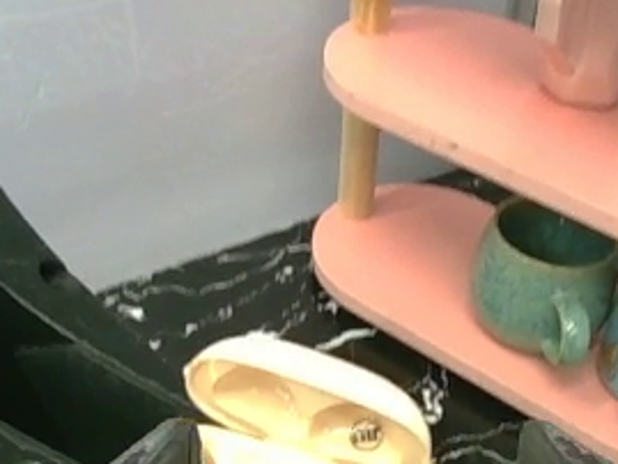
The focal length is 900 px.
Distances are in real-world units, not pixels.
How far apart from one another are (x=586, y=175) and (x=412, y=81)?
0.479 ft

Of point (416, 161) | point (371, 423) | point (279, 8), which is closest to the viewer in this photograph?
point (371, 423)

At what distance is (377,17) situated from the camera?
668 millimetres

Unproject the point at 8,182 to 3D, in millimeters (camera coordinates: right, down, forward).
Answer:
(-225, -36, 696)

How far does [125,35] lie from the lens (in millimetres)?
687

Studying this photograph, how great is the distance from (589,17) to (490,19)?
0.167m

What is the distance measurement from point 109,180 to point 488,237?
0.311 meters

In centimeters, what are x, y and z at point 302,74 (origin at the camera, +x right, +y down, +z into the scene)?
(-0.5, -13.3, 79.0)

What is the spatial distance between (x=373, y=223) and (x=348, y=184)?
1.58 inches

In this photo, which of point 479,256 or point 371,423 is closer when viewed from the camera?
point 371,423

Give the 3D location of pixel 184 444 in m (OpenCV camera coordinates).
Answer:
(-0.018, 0.032, 0.133)

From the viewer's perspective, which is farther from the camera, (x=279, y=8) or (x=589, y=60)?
(x=279, y=8)

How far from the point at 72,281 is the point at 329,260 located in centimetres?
52.2

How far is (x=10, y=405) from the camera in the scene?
0.701 feet

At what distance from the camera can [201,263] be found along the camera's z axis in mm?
766

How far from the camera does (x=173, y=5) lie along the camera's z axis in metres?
0.694

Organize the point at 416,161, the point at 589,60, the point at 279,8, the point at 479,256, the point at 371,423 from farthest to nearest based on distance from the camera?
1. the point at 416,161
2. the point at 279,8
3. the point at 479,256
4. the point at 589,60
5. the point at 371,423

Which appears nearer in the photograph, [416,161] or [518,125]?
[518,125]

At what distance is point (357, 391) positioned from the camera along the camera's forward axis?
177mm

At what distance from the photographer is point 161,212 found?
78.6 cm

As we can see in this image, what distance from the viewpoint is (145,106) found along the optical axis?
0.726 meters

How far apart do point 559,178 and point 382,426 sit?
38.0cm

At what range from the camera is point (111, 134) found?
0.723 meters
